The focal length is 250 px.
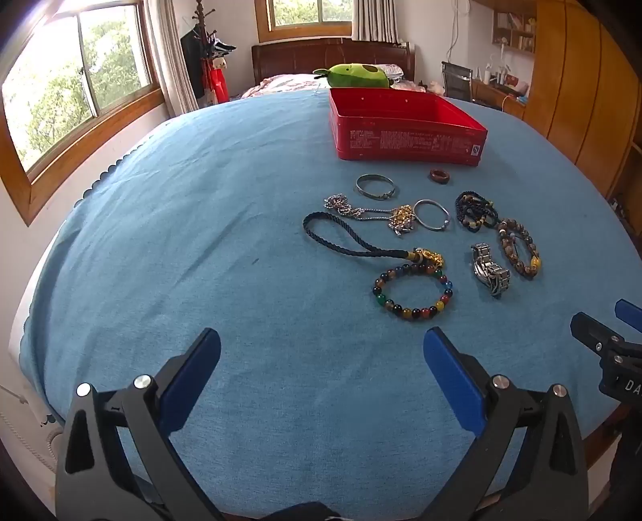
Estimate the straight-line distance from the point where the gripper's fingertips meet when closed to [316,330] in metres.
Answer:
0.054

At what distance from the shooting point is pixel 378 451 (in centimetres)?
12.6

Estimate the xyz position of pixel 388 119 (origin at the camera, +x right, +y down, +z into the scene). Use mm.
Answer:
(86, -191, 278)

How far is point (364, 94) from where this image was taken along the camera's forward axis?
16.64 inches

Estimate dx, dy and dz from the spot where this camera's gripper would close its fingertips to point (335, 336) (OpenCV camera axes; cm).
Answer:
(1.0, 1.9, 4.8)

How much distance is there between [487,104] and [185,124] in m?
2.450

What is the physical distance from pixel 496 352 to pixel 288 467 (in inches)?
7.07

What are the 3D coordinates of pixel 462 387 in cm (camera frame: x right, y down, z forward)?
(4.8, 4.3, 6.8)

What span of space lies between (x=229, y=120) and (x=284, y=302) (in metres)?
0.535

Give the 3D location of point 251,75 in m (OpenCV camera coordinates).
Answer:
(-0.791, -2.073, 2.059)

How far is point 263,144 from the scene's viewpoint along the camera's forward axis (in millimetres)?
372

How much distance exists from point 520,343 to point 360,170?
272mm

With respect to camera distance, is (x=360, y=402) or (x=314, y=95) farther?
(x=314, y=95)

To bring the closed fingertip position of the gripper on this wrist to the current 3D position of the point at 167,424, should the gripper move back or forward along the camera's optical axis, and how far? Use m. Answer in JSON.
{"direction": "back", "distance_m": 0.077}

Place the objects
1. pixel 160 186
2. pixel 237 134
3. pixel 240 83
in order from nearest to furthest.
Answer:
1. pixel 160 186
2. pixel 237 134
3. pixel 240 83

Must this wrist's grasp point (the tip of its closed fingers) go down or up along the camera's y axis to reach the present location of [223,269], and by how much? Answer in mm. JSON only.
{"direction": "up", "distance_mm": 30}

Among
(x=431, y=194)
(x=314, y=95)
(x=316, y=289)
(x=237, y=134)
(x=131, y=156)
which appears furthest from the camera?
(x=314, y=95)

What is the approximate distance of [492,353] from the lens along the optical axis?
15.7 cm

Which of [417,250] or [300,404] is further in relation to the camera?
[417,250]

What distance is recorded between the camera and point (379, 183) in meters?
0.287

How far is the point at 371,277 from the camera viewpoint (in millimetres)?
209

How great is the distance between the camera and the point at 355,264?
216mm

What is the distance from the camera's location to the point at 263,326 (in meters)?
0.187

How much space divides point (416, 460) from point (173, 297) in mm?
245

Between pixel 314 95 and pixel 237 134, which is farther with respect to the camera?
pixel 314 95

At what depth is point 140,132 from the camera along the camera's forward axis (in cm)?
116.8

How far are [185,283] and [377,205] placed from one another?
21.6 centimetres
